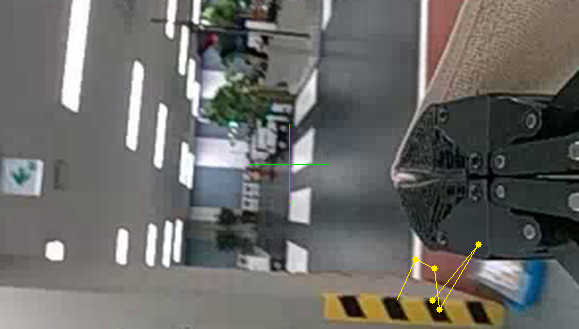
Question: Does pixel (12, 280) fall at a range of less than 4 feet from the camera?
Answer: no

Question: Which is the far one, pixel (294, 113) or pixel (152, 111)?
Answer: pixel (294, 113)

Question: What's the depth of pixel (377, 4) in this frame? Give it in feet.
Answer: approximately 13.3 feet

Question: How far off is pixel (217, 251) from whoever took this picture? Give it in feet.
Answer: approximately 36.5 feet

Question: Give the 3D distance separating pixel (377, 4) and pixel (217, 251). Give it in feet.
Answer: approximately 27.8 feet

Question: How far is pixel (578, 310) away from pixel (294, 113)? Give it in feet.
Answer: approximately 23.8 feet

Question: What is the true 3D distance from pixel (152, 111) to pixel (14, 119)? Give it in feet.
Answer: approximately 15.2 feet

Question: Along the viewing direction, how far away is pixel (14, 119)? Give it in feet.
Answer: approximately 8.9 feet

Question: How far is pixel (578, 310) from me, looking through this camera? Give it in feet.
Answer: approximately 5.1 feet

